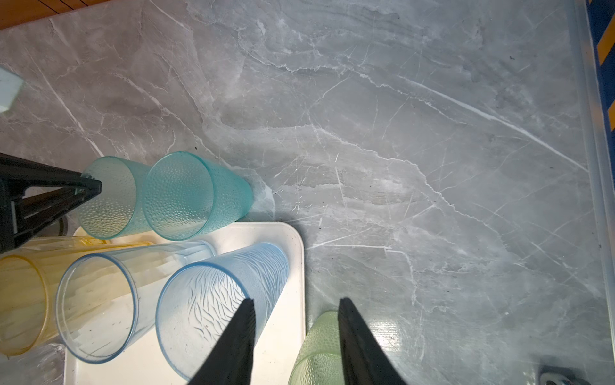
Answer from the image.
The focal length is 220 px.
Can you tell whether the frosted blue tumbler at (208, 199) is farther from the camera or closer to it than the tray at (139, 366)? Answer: closer
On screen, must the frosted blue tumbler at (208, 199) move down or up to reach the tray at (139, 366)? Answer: down
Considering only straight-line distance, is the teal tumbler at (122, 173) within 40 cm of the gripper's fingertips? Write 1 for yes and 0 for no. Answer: 1
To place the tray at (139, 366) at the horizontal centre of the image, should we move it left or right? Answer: right
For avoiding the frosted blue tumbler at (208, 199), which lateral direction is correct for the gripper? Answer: right
